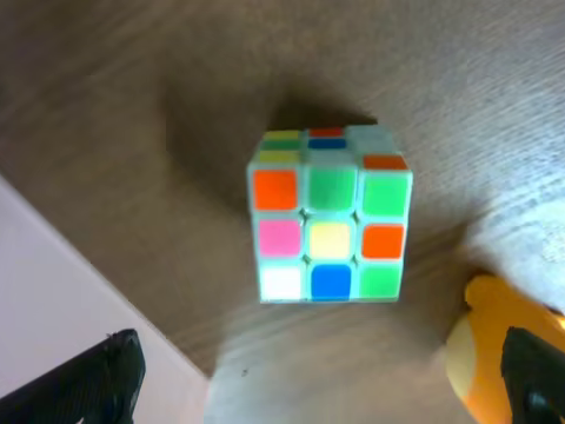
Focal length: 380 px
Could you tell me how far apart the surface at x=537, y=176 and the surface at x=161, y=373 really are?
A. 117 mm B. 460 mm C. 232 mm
C
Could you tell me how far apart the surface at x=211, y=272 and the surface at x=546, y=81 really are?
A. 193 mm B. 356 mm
A
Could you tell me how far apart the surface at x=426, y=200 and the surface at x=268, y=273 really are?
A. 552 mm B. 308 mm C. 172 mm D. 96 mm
D
